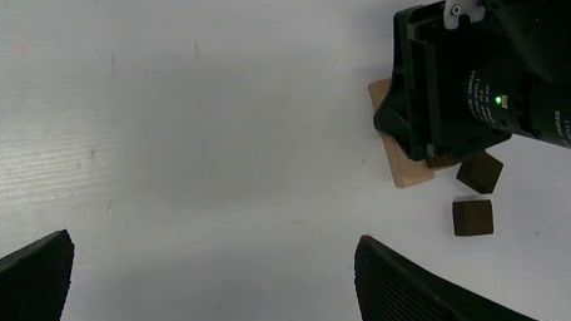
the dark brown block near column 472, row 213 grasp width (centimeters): 3.3
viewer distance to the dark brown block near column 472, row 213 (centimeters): 41.4
